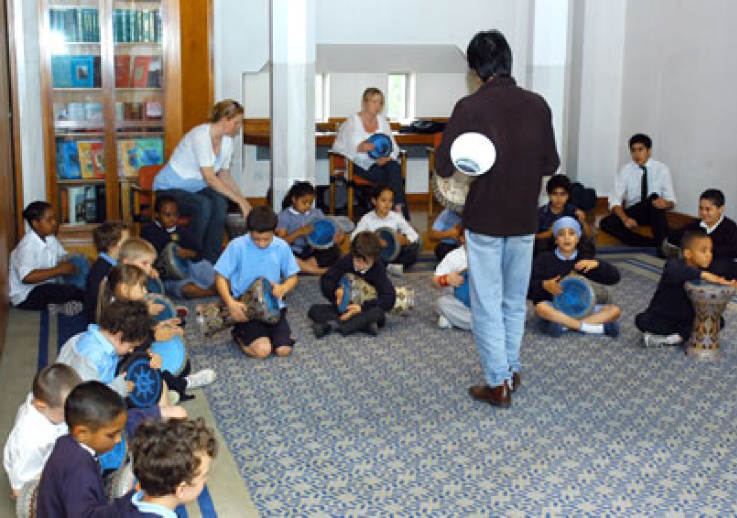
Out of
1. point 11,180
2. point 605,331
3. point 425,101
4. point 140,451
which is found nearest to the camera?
point 140,451

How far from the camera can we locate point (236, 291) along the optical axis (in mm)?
5539

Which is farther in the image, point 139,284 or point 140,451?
point 139,284

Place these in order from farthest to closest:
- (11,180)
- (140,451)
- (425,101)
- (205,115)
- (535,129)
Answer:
1. (425,101)
2. (205,115)
3. (11,180)
4. (535,129)
5. (140,451)

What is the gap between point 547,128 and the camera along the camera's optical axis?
4.37 meters

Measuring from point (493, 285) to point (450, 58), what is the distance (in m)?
7.37

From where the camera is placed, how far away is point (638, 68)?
10.2 metres

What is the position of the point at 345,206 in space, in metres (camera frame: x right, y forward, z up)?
(-0.24, 10.08, 0.54)

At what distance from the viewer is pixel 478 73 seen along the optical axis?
438cm

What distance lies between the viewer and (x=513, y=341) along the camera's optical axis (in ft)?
15.2

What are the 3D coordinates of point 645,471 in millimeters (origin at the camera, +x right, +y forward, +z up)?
(1094, 3824, -841)

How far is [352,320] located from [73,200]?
4052 mm

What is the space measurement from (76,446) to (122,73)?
21.1 feet

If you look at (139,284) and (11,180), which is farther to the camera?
(11,180)

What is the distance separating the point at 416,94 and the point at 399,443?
805cm

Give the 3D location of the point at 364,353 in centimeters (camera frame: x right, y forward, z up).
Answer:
(-2, 545, -53)

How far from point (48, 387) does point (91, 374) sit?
1.56 feet

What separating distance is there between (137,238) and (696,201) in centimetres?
603

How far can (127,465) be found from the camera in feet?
10.6

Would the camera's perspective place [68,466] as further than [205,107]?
No

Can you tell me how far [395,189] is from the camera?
9.02m

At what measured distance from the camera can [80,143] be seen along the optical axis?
28.6 feet

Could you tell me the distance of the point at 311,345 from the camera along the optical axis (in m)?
5.62
